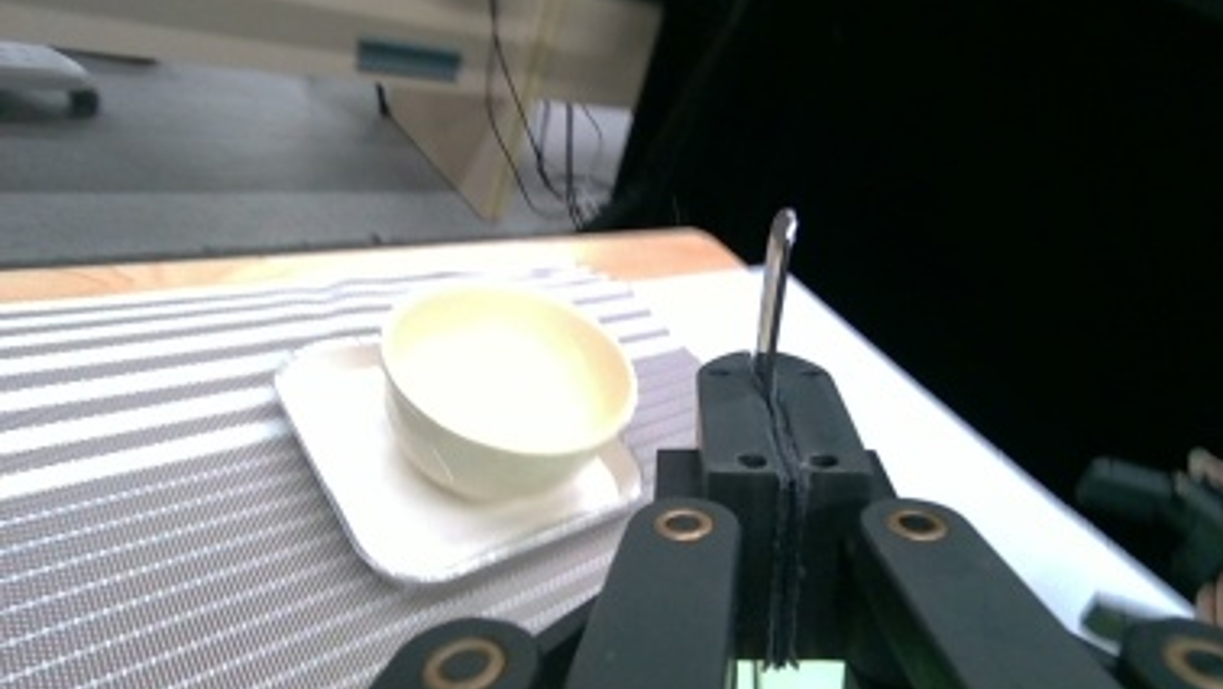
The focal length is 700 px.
Q: Which side is the striped placemat @ (208, 625) on compared to the shallow white square dish @ (425, 535) in the image, right or left?
A: left
Q: Toward the cream bowl @ (512, 380): does the striped placemat @ (208, 625) go closer to the camera or farther from the camera?
A: farther
Q: Is the cream bowl @ (512, 380) sitting left or right of the striped placemat @ (208, 625) in the photo?
A: right
Q: is the cream bowl @ (512, 380) too wide for a gripper opening of 20 cm? Reply YES or NO.
A: NO
Q: Taking the striped placemat @ (208, 625) as the starting point, is the cream bowl @ (512, 380) up or down in the frame?
A: up
Q: With respect to the image's vertical axis, is the cream bowl @ (512, 380) displaced down or up from the shallow white square dish @ (425, 535)?
A: up
